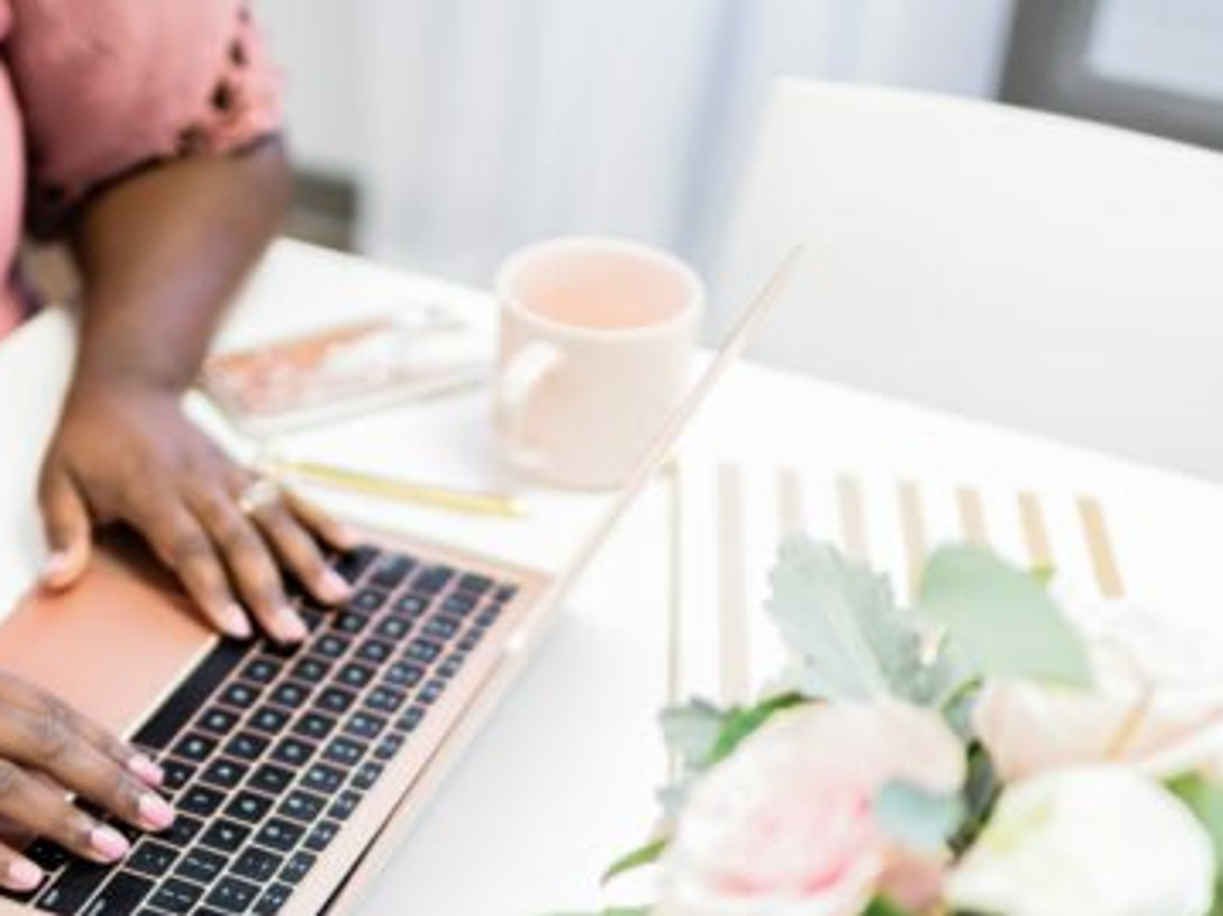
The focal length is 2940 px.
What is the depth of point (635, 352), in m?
1.19
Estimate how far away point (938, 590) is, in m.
0.81
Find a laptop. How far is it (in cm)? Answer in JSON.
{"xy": [250, 754], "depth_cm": 108.7}
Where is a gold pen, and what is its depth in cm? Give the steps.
Pixel: (396, 488)
Endpoints: (260, 464), (526, 512)
Size in the image = sqrt((526 - 260)^2 + (512 - 464)^2) = 270 px
Real size: about 11.2 cm
Depth = focal length * real size / size in the image = 2940 * 11.2 / 270 = 122.0 cm
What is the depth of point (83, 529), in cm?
119.6
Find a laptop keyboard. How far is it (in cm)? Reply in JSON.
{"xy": [277, 757], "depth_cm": 108.5}
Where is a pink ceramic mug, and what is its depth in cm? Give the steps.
Pixel: (591, 355)
Endpoints: (556, 481), (621, 243)
Size in the image = sqrt((621 - 556)^2 + (481 - 243)^2) = 247 px
Real size: about 10.2 cm
Depth = focal length * real size / size in the image = 2940 * 10.2 / 247 = 121.4 cm
